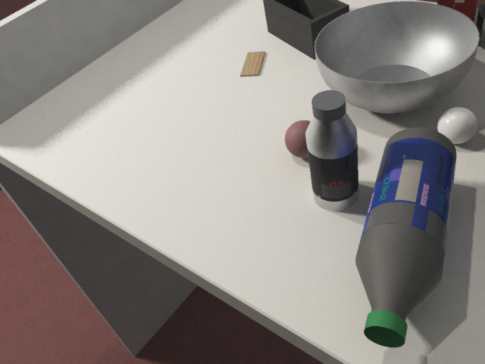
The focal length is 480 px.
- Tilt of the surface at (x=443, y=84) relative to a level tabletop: 82 deg
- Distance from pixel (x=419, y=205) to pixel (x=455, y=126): 15.7 cm
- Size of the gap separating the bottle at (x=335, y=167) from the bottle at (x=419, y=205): 1.9 cm
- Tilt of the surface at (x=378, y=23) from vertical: 15 deg
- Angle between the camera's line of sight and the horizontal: 44 deg
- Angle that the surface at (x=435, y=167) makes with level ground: 31 deg
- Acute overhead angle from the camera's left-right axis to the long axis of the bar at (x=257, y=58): 79 deg
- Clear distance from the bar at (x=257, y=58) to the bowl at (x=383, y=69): 11.4 cm
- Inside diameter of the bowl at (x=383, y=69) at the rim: 18.3 cm
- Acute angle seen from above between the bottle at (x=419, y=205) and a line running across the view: 69 deg
